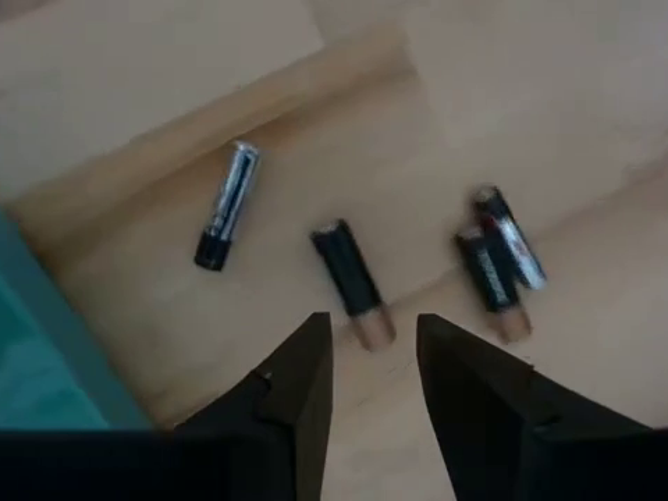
Query: In which direction and by how much should the end effector translate sideways to align with the black-and-copper battery at (334, 242)? (in centimeters)
Result: Looks like 1.0 cm left.
